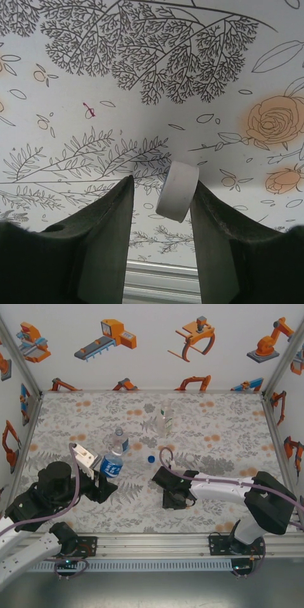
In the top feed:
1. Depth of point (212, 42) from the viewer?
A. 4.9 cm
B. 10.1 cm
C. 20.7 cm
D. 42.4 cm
B
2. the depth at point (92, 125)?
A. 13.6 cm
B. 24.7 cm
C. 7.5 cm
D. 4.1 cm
A
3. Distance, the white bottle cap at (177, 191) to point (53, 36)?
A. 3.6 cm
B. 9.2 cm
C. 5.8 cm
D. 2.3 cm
B
